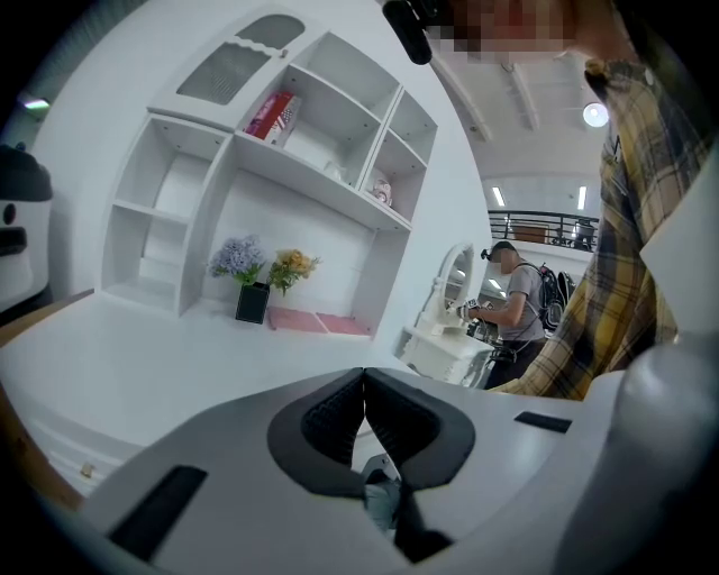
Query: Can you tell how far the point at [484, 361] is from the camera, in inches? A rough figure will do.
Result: 51 inches or so.
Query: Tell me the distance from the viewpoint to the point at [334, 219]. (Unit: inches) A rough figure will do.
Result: 29 inches or so.
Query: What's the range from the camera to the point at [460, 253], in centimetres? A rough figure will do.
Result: I'd say 132 centimetres.
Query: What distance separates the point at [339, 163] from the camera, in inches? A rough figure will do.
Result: 26 inches from the camera.
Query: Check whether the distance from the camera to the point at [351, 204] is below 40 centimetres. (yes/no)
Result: No.
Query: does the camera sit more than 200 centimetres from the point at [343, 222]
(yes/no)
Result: No.
